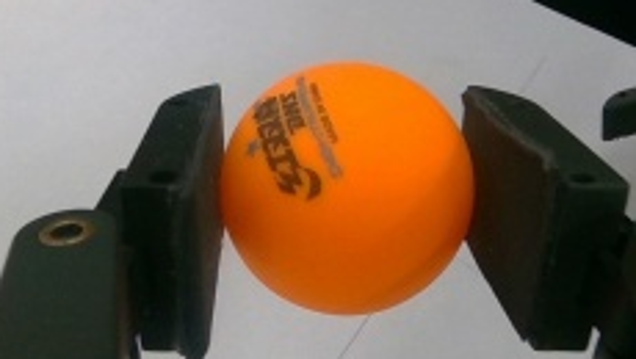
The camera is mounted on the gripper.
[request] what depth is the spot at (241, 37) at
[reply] Maybe 35.4 cm.
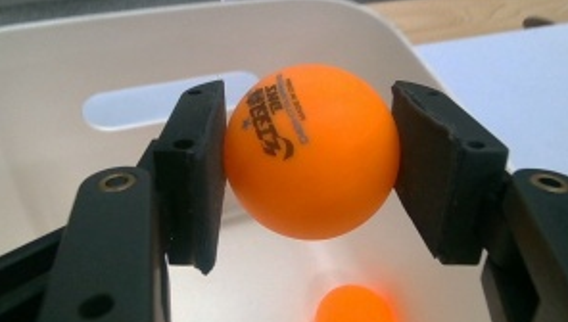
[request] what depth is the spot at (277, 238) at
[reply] Maybe 26.5 cm.
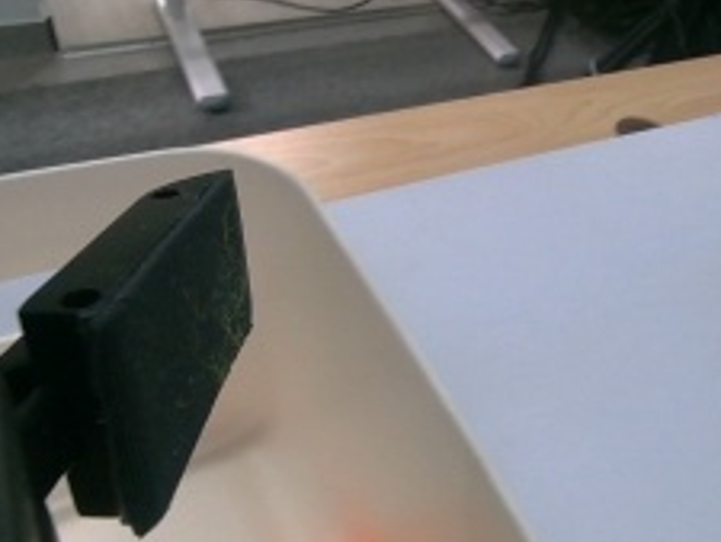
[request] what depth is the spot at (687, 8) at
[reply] Maybe 150.8 cm.
